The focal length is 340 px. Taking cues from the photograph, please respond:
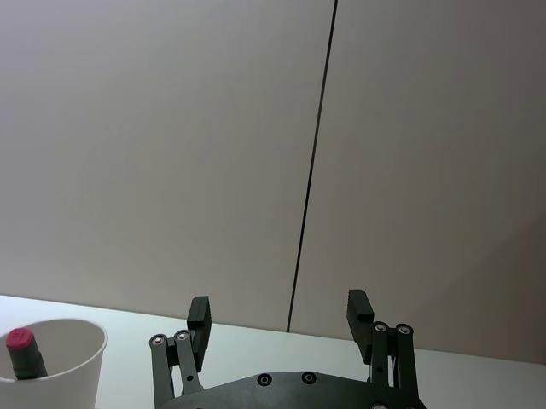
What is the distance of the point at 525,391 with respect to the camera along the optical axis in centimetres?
47.4

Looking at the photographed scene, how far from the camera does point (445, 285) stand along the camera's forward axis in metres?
0.515

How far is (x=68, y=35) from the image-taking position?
0.464 metres

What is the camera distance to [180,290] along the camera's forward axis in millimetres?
541

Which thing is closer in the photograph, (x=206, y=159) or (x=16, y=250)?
(x=206, y=159)

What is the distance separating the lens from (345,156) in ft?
1.586

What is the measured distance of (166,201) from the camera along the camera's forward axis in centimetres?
51.1

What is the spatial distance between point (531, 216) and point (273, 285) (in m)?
0.395

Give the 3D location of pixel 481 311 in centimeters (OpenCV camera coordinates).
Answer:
(33.0, 16.7, 52.1)

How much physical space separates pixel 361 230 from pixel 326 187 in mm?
84

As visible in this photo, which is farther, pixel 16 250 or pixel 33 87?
pixel 16 250

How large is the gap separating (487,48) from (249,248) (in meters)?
0.431

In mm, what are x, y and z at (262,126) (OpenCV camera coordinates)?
(-12, -112, 481)

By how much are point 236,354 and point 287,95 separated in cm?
37.4

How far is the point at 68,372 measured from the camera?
25.8 cm

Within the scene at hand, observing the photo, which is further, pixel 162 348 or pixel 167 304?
pixel 167 304

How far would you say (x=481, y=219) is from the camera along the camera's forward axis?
49.0 cm

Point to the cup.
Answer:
[51, 367]
